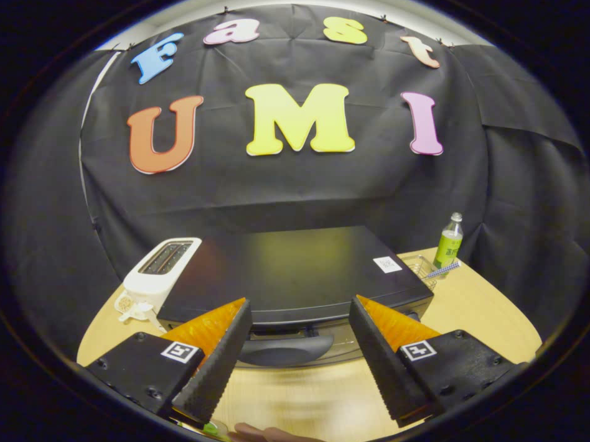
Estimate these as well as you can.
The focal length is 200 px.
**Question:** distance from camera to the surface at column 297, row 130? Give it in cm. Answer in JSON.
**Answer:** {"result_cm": 64.7}

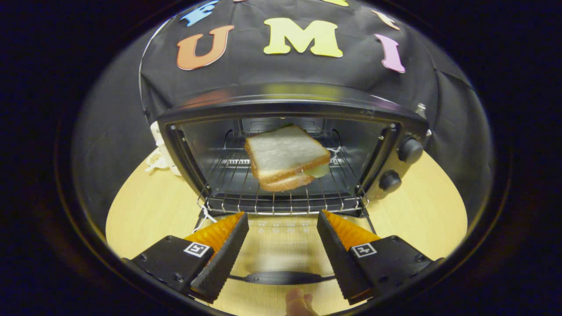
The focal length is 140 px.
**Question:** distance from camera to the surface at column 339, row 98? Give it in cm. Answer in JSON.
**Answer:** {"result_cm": 11.3}

